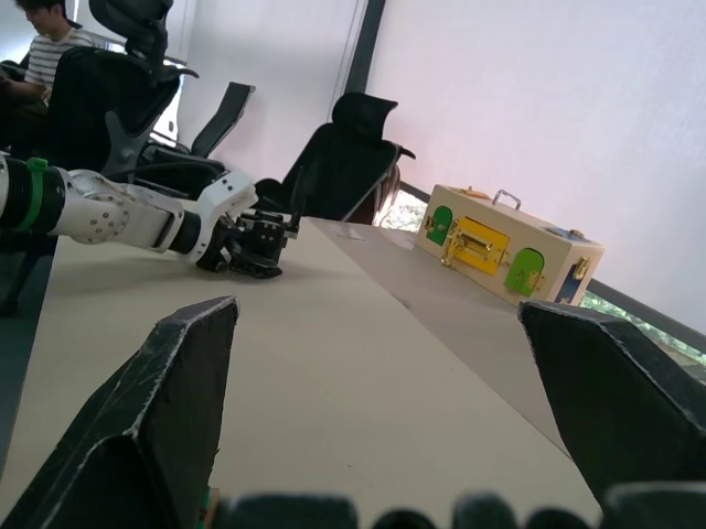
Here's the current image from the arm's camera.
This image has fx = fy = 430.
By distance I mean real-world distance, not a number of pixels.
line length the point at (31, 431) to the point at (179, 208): 27.4 cm
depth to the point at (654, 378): 6.4 cm
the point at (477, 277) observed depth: 76.2 cm
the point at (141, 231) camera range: 43.7 cm
